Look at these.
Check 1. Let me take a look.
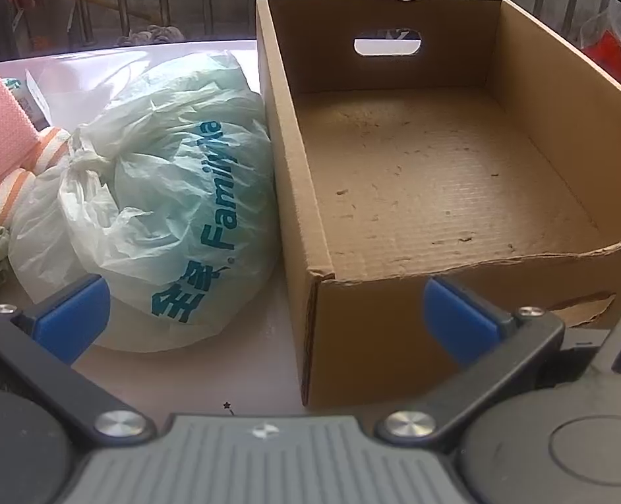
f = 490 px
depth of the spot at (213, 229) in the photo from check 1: 298 mm
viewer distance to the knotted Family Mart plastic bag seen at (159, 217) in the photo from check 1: 300 mm
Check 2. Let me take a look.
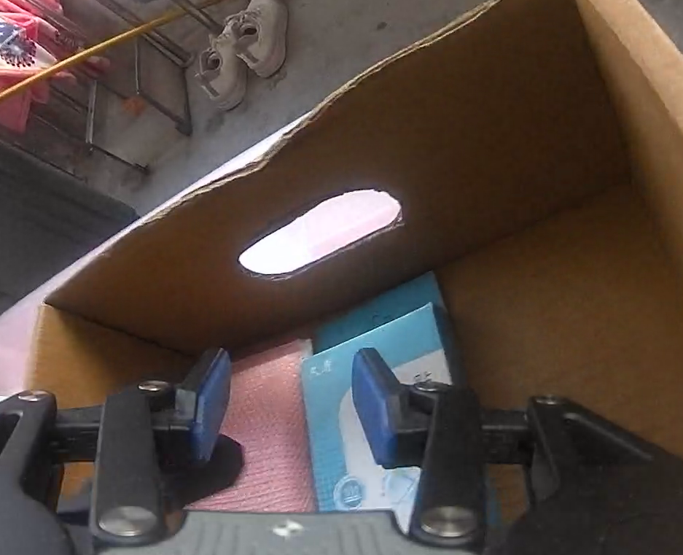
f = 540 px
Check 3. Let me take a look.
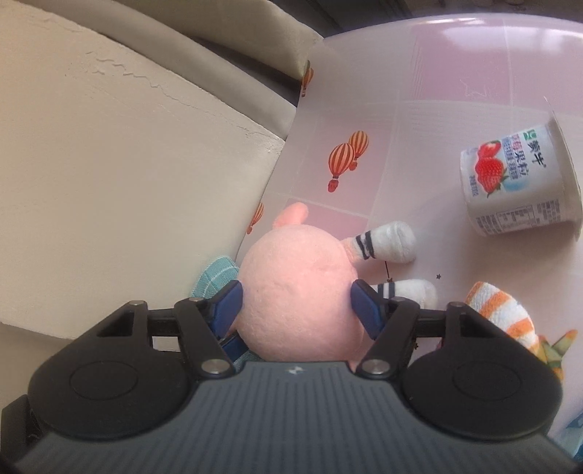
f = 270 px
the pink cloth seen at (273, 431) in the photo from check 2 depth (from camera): 243 mm
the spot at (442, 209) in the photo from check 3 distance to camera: 176 mm
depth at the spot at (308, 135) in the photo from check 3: 290 mm
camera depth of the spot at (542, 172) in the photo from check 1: 439 mm
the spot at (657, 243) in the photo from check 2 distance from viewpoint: 186 mm
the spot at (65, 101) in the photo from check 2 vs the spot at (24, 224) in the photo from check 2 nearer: The spot at (24, 224) in the photo from check 2
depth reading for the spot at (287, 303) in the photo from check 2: 259 mm
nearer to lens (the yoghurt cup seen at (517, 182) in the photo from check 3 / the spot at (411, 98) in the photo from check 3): The yoghurt cup seen at (517, 182) in the photo from check 3
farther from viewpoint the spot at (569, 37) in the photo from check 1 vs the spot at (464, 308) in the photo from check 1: The spot at (569, 37) in the photo from check 1
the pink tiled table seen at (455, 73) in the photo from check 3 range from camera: 179 mm
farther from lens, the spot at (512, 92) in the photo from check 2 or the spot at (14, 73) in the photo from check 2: The spot at (14, 73) in the photo from check 2
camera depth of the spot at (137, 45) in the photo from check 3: 173 mm
